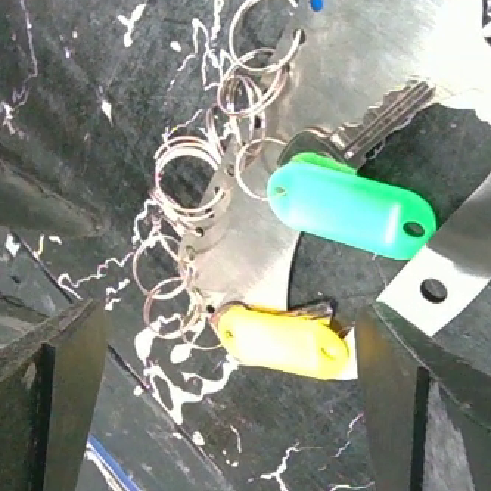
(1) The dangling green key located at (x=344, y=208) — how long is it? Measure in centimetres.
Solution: 4.8 centimetres
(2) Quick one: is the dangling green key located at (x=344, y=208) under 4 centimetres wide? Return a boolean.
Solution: True
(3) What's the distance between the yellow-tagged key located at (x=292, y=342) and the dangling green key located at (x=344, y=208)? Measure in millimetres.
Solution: 57 millimetres
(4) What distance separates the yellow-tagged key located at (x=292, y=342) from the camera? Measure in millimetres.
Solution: 214 millimetres
